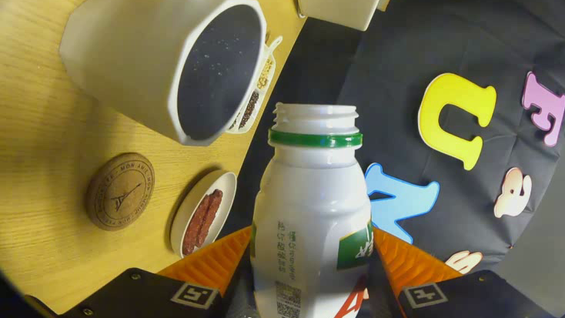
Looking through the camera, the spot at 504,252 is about 65 cm away.
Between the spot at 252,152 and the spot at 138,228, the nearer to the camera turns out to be the spot at 138,228.
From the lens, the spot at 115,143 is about 18 cm away.
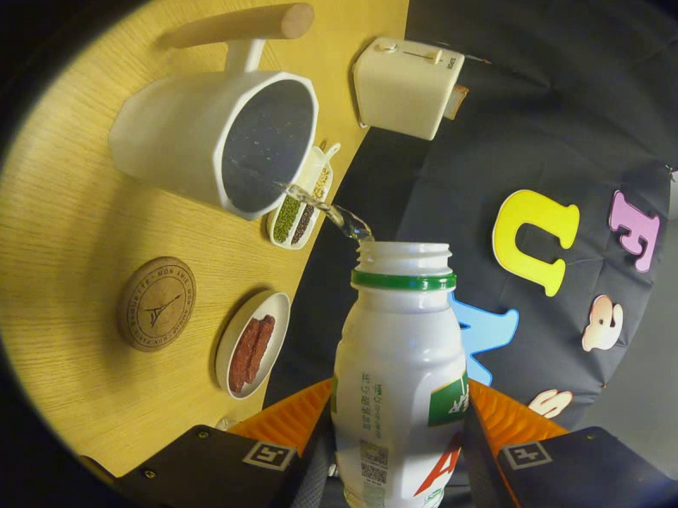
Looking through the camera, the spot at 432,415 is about 8 cm away.
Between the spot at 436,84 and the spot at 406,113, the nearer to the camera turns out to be the spot at 436,84.
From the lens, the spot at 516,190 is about 62 cm away.
